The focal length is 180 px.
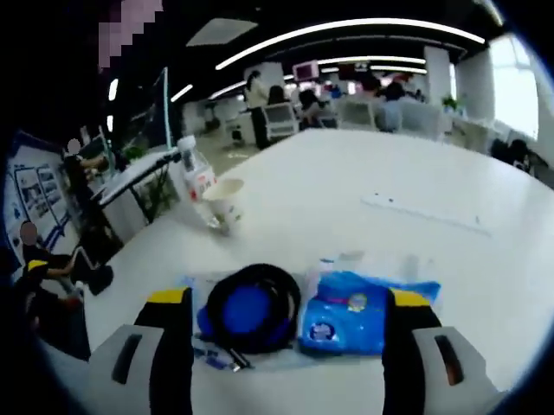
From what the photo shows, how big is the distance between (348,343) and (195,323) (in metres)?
0.176

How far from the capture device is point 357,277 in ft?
0.458

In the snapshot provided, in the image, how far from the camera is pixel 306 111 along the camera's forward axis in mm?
2406

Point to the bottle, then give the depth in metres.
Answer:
(195, 177), 0.280 metres

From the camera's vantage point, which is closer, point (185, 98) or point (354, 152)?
point (354, 152)

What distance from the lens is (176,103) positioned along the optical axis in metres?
4.008

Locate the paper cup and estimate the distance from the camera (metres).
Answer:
(222,203), 0.265 metres

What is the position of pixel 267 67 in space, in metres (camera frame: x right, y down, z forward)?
(-0.526, -4.205, 4.154)

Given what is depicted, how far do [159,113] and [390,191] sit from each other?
631 millimetres

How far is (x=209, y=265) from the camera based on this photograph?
262mm

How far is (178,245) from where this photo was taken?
31.6cm

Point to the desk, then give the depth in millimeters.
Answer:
(363, 199), 331 millimeters

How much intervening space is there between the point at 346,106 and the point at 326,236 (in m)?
1.920

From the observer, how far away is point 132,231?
3.960ft

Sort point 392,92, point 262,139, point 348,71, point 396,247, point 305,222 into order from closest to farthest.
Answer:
point 396,247 < point 305,222 < point 392,92 < point 348,71 < point 262,139

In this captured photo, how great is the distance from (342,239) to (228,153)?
4050 mm

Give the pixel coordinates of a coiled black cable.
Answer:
(253, 307)

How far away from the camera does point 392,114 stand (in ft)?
4.569

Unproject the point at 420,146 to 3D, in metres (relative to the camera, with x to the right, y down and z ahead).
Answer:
(0.516, -0.249, 0.535)

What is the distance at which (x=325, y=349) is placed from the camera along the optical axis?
117mm

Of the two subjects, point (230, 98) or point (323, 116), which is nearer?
point (323, 116)

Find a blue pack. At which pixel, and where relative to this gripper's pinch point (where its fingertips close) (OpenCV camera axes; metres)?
(351, 318), offset (0.045, 0.038, 0.005)
